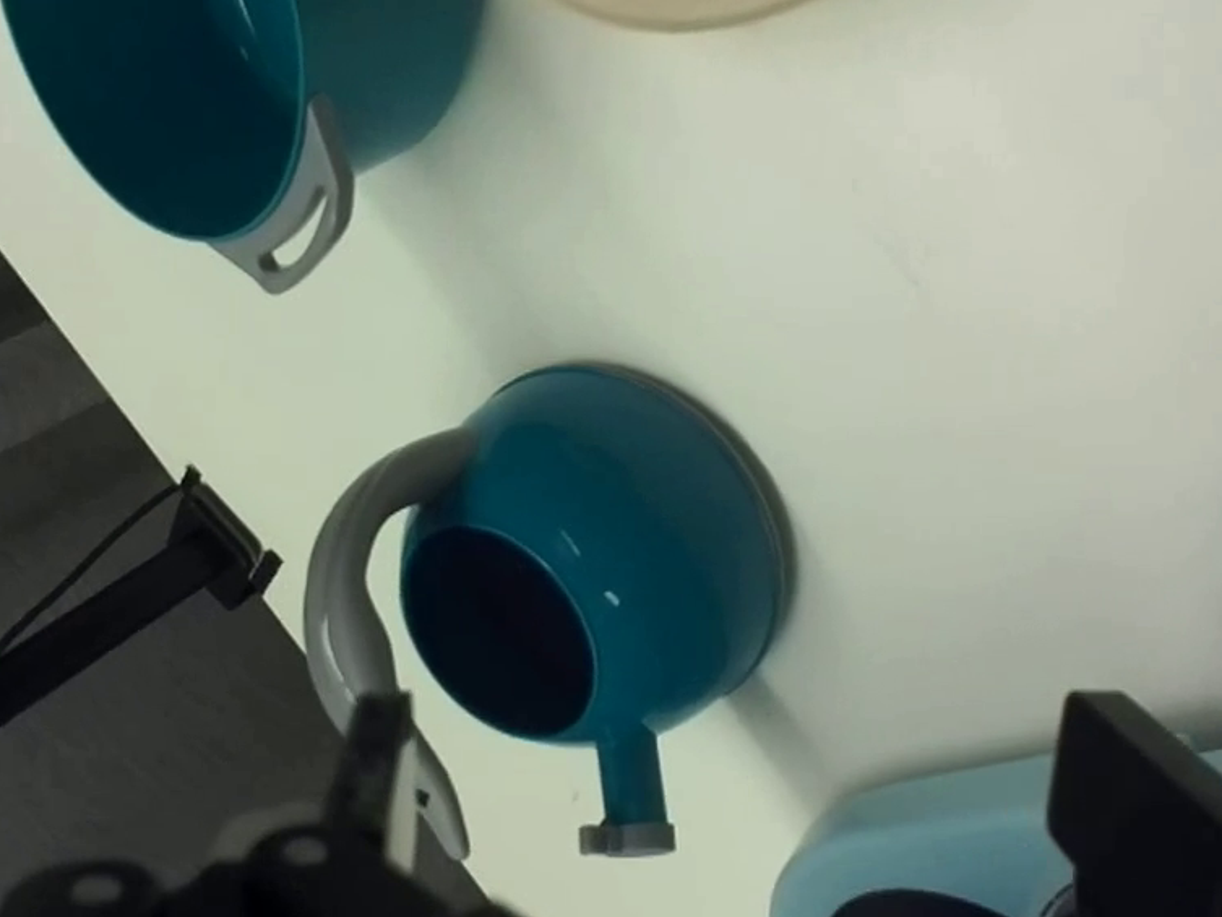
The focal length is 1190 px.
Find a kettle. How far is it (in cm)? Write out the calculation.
Pixel: (649, 534)
Endpoints: (353, 482), (743, 677)
Apparent size = sqrt((743 - 353)^2 + (677 - 482)^2) = 436 px
Actual size ≈ 13.2 cm
Depth = focal length * actual size / apparent size = 1190 * 13.2 / 436 = 36.0 cm
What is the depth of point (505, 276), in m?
0.374
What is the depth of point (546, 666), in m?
0.364
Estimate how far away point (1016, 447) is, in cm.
30.3
